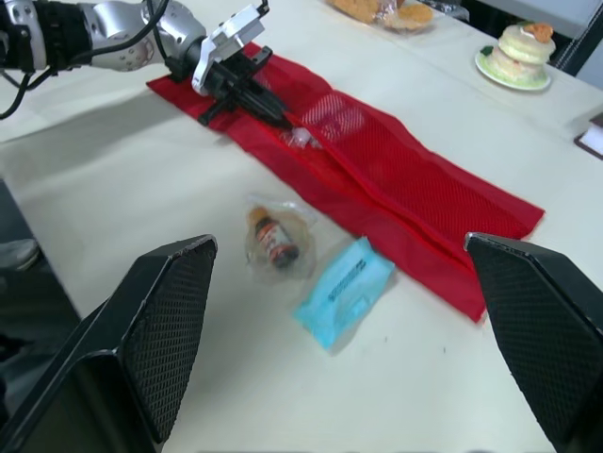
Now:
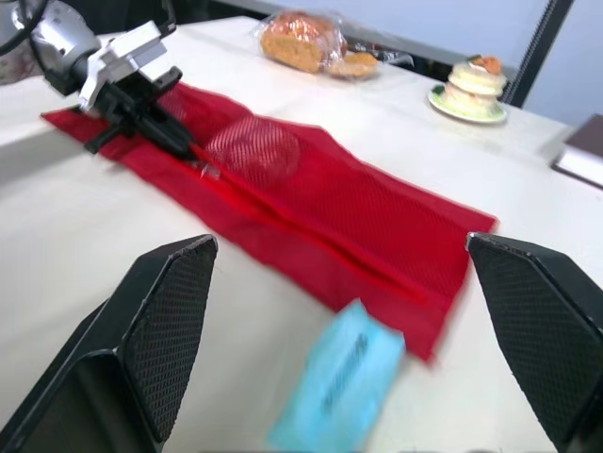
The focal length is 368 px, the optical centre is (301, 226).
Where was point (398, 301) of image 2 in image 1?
[398, 242]
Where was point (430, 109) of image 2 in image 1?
[475, 71]
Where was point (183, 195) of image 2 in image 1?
[247, 142]
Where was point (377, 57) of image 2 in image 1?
[434, 7]
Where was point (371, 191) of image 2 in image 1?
[398, 151]
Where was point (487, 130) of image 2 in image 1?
[526, 98]
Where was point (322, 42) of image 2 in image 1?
out of view
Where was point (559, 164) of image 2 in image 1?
[582, 140]
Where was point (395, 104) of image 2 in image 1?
[441, 63]
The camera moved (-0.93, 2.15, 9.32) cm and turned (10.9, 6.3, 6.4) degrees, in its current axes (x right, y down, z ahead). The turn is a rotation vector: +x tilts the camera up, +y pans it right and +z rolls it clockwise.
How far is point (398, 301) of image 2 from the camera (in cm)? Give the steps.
Same point in image 1: (398, 242)
Lens distortion: small
With the camera's turn undone = (398, 242) rotated by (-10.9, -6.3, -6.4) degrees = (363, 303)
Shift in x = 363 - 398 = -35 px
Pixels from centre = 363 - 301 = 62 px
Depth = (focal length * move right - pixels from centre * move ahead) / shift = (368 * (-0.93) - 62 * 9.32) / (-35) = (-342.24 - 577.84) / (-35) = -920.08 / (-35) = 26.3 cm
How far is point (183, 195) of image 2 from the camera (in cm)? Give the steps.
Same point in image 1: (247, 142)
Lens distortion: small
With the camera's turn undone = (247, 142) rotated by (-10.9, -6.3, -6.4) degrees = (201, 221)
Shift in y = 221 - 195 = 26 px
Pixels from centre = 221 - 226 = -5 px
Depth = (focal length * move down - pixels from centre * move ahead) / shift = (368 * 2.15 - (-5) * 9.32) / 26 = (791.2 - (-46.6)) / 26 = 837.8 / 26 = 32.2 cm
